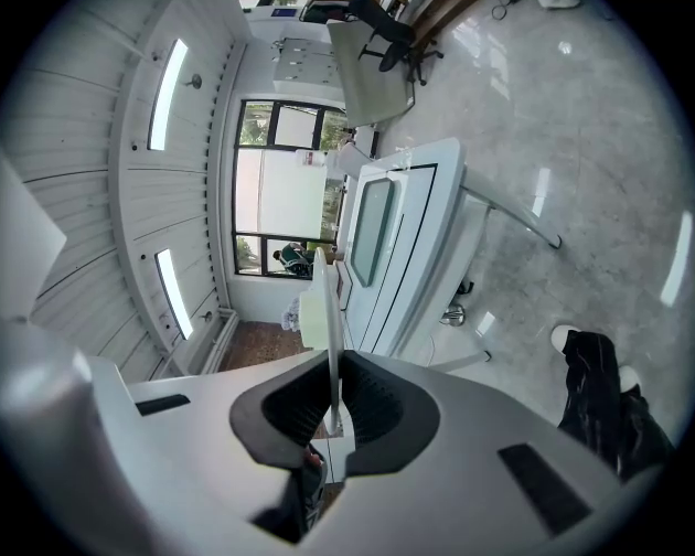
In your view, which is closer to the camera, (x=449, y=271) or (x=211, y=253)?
(x=449, y=271)

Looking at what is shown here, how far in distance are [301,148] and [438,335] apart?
350.9cm

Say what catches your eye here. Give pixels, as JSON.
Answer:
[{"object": "plate", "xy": [331, 327]}]

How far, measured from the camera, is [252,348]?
3185mm

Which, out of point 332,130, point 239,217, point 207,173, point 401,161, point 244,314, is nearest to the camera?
point 401,161

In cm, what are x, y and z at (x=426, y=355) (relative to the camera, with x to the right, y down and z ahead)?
(65.9, 65.1, 125.7)

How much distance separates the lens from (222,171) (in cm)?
221.6

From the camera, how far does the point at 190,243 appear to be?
2.08 meters

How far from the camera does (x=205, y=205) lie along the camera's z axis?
232.3 cm

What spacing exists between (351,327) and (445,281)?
1.380ft

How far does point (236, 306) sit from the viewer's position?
354.5 cm

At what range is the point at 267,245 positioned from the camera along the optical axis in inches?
131.20

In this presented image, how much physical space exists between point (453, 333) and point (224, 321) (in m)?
4.55

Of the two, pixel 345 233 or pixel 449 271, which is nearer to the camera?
pixel 449 271

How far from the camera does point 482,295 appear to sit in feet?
2.81

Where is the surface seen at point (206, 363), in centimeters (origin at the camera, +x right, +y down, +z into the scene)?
(-247.1, 153.8, 223.0)

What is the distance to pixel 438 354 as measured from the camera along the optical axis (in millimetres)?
1147

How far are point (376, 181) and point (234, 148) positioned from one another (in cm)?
350.6
